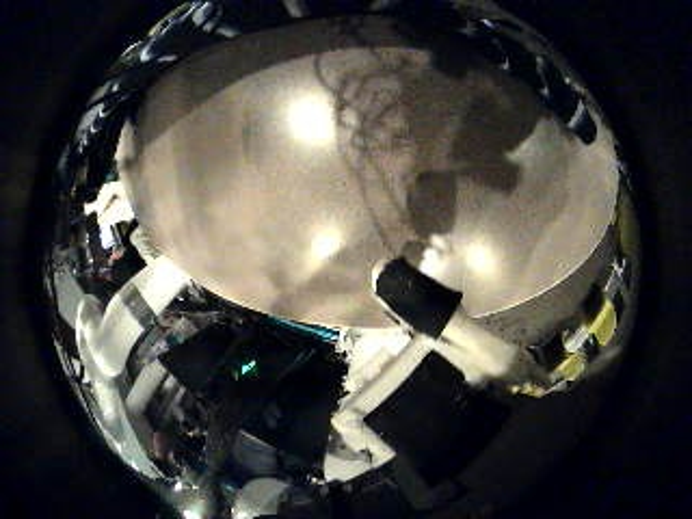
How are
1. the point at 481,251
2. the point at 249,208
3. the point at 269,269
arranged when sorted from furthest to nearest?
the point at 269,269, the point at 249,208, the point at 481,251

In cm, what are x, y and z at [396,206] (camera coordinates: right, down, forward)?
(2.5, -2.2, 6.8)

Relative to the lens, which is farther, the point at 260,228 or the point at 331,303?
the point at 331,303

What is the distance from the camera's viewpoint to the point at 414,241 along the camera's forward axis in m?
0.074

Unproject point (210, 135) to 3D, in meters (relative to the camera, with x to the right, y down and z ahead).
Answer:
(-0.078, -0.072, 0.066)

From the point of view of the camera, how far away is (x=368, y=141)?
0.057m

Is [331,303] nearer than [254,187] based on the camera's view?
No

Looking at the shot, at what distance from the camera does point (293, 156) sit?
67 mm

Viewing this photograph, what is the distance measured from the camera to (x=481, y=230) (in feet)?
0.202

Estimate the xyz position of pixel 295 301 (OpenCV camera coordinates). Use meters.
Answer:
(-0.036, 0.037, 0.123)

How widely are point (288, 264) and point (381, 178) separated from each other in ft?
0.248

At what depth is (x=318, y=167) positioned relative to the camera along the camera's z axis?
0.067 m

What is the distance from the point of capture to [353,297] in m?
0.105

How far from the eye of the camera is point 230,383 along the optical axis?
0.182 m

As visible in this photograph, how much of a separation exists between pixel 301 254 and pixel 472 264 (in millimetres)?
97

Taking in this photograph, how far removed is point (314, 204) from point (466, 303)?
10.9cm

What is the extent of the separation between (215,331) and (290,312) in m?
0.356

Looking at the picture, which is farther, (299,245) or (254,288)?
(254,288)

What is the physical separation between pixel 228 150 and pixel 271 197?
40 mm

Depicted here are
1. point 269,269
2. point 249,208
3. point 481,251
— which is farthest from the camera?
point 269,269

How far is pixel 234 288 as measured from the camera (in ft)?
0.462

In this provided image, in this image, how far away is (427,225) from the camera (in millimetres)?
69

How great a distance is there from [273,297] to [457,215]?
13.8 centimetres
